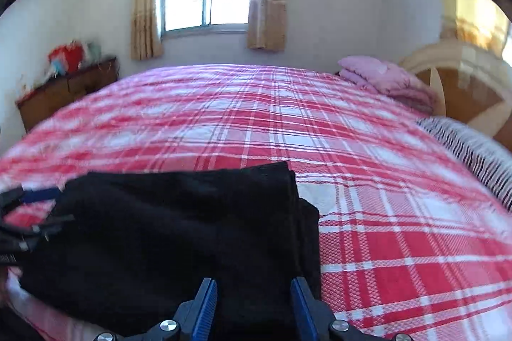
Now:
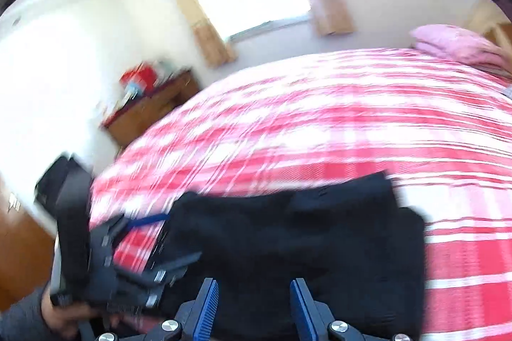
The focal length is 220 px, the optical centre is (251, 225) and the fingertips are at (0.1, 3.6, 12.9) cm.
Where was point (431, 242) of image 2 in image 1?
[320, 231]
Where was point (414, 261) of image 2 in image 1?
[311, 248]
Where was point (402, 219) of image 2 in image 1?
[301, 208]
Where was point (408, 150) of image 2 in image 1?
[306, 153]
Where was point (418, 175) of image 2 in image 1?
[312, 174]
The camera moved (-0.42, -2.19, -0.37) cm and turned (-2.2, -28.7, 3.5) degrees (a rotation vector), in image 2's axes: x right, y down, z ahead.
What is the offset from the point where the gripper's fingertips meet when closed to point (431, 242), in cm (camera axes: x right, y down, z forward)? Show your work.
In image 1: (320, 231)
Lens distortion: too large to triangulate
Depth ≈ 13.1 cm
Right of the camera ≈ 14.3 cm
Down from the camera ≈ 1.3 cm
Offset = (right, down, depth) - fingertips = (14.3, 1.3, 13.1) - (0.1, 3.6, 12.9) = (14.2, -2.3, 0.2) cm
Between the fingers? no
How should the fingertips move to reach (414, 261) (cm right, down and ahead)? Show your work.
In image 1: (311, 248)
Lens distortion: too large to triangulate
Depth ≈ 12.3 cm
Right of the camera ≈ 11.5 cm
Down from the camera ≈ 2.6 cm
Offset = (right, down, depth) - fingertips = (11.5, 2.6, 12.3) - (0.1, 3.6, 12.9) = (11.4, -1.0, -0.6) cm
Between the fingers? no
